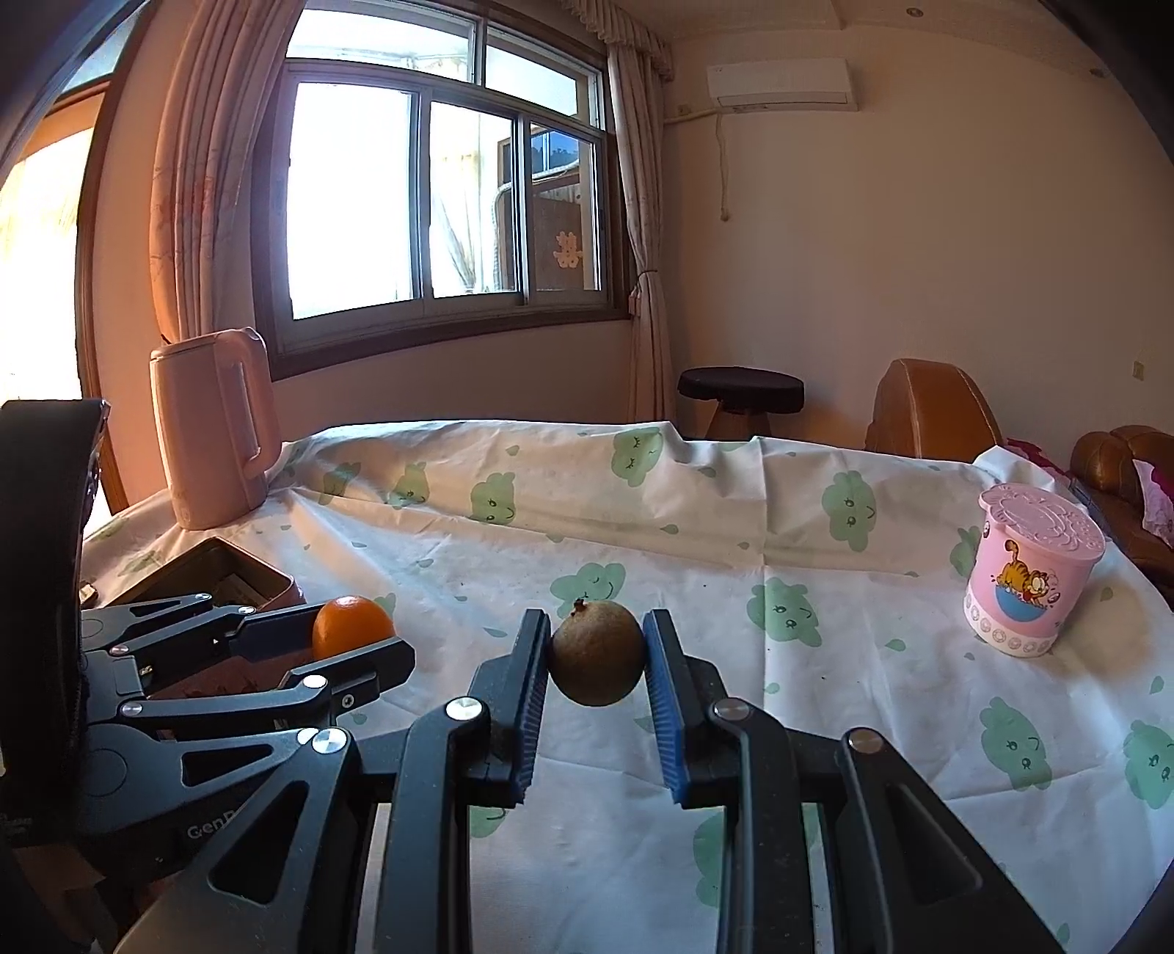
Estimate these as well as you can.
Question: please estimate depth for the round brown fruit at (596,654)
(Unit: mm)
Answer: roughly 103 mm

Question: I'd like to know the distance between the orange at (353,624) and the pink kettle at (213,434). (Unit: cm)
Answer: roughly 40.4 cm

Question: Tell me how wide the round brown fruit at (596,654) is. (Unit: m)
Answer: roughly 0.024 m

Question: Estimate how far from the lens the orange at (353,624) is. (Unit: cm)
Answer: roughly 14.7 cm

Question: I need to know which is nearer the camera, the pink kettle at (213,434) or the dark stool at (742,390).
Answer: the pink kettle

